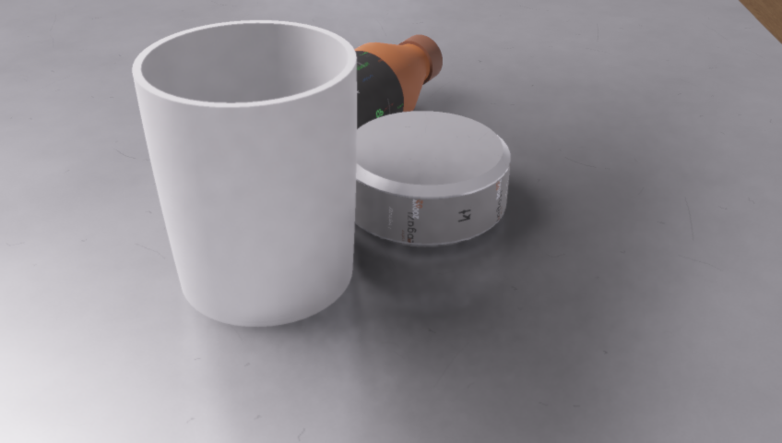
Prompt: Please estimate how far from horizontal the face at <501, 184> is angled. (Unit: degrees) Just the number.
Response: 90

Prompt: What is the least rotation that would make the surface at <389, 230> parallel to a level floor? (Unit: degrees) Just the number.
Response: 90

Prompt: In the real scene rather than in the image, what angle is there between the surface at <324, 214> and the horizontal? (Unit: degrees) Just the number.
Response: 88

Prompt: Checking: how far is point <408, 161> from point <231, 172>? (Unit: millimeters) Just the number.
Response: 115

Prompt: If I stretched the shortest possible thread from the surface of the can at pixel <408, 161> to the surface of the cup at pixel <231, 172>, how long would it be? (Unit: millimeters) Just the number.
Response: 10

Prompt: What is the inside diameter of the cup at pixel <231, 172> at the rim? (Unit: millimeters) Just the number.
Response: 80

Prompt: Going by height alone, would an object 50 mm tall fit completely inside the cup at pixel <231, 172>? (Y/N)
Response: Y.

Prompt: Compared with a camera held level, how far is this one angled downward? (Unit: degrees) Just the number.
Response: 34

